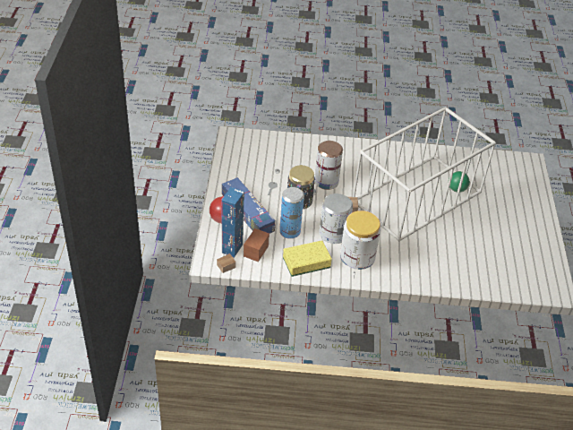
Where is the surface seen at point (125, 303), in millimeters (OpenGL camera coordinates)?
(-498, -273, -2626)

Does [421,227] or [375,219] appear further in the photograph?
[421,227]

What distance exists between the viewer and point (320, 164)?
2.19m

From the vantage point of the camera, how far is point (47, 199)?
312.5cm

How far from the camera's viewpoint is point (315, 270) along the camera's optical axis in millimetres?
2036

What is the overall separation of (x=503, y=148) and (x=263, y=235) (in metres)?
1.74

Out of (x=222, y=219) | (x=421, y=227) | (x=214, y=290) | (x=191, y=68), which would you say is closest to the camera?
(x=222, y=219)

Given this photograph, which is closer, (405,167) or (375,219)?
(375,219)

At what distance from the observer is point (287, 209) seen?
203.5 centimetres

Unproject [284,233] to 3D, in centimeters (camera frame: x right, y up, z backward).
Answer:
(-0.6, -4.5, -209.8)

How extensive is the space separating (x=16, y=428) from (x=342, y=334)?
103.7 cm

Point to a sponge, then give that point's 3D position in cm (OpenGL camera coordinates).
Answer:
(307, 258), at (5.0, -10.4, -202.2)

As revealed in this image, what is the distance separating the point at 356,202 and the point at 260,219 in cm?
25.7

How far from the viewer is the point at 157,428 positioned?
2481 mm

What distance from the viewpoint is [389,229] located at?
84.20 inches

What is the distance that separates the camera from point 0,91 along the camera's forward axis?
3.56 meters

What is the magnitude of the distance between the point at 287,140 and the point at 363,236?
0.52m

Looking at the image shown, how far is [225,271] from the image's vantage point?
2.02 m
